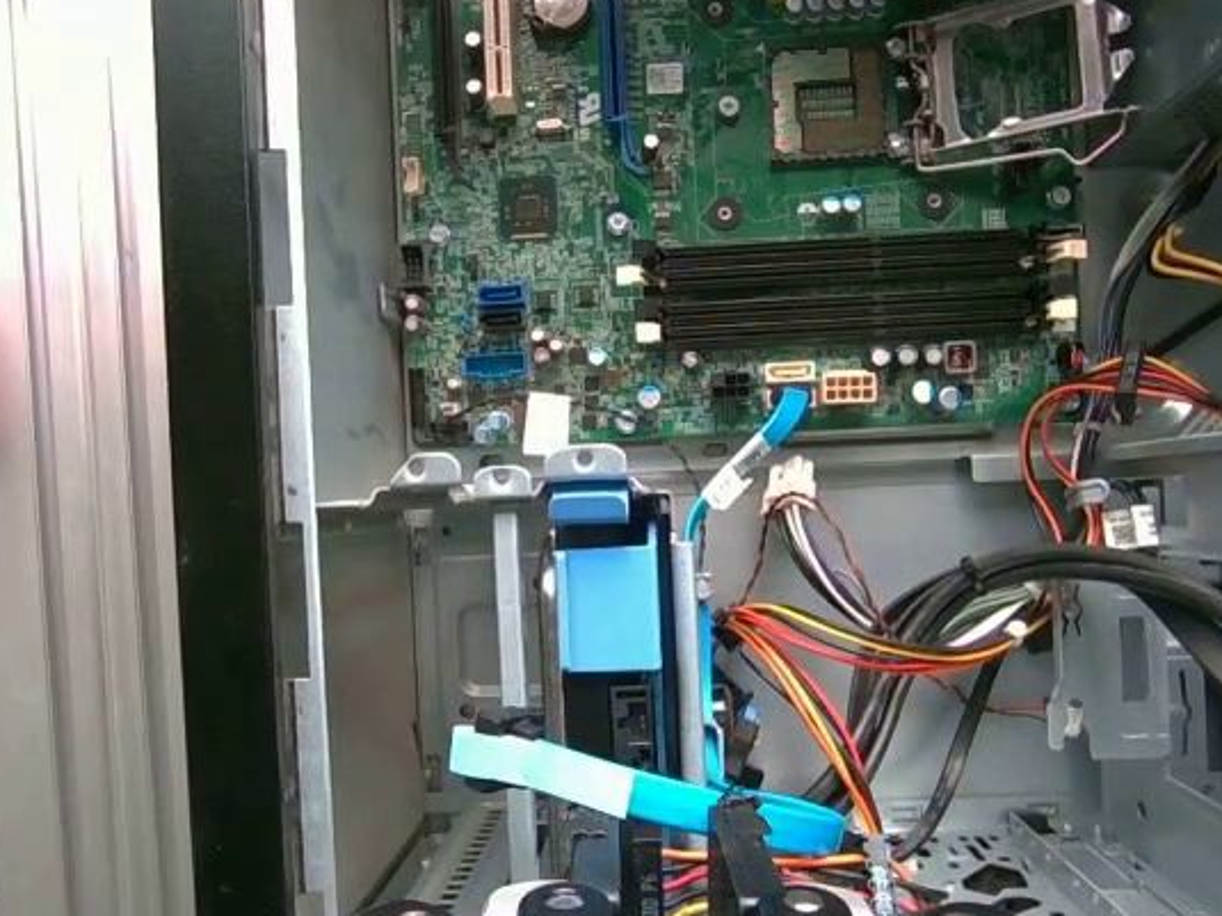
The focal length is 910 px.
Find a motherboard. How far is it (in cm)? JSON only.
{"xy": [686, 204], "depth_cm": 33.7}
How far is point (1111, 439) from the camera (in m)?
0.31
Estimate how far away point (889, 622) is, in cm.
30.2
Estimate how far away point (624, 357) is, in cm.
33.8
